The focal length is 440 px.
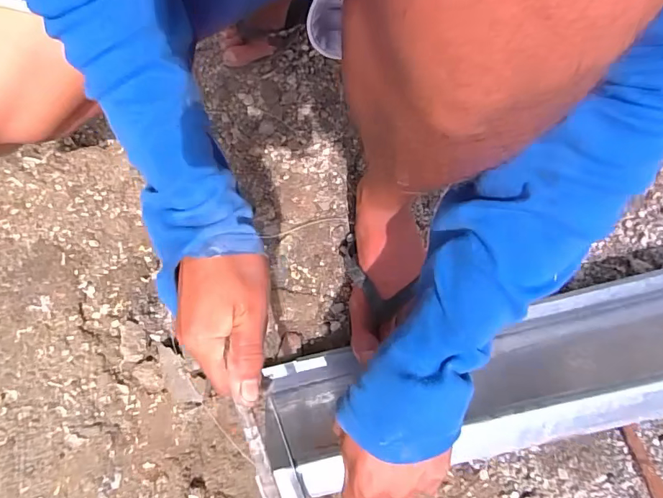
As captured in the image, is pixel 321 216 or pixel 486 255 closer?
pixel 486 255

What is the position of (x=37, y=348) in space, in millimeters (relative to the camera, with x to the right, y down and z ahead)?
(-366, 124, 523)

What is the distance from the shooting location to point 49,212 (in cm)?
59.5

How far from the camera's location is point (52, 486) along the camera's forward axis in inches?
18.69

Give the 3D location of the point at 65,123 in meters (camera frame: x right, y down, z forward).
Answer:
(-0.288, -0.135, 0.463)

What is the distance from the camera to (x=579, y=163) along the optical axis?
25.6cm

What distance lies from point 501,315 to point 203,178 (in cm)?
22.8

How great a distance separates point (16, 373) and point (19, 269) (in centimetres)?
13.6

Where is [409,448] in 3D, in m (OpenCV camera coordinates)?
(0.059, 0.153, 0.337)

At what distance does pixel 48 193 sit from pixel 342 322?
455mm

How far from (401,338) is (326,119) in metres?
0.423

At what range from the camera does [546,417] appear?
15.28 inches

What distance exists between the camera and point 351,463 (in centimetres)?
35.7

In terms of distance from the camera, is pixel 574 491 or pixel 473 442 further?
pixel 574 491

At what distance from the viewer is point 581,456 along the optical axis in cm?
48.4

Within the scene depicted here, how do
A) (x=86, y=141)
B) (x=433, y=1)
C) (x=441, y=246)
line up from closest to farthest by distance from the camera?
1. (x=433, y=1)
2. (x=441, y=246)
3. (x=86, y=141)

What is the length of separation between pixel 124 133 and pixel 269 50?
0.458 m

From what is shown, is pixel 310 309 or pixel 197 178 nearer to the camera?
pixel 197 178

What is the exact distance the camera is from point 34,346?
0.523 metres

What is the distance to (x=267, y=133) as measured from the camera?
66.2 centimetres

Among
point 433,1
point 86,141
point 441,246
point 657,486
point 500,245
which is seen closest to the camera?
point 433,1

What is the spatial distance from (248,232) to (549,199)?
0.195m

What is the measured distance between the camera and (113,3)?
0.955 feet
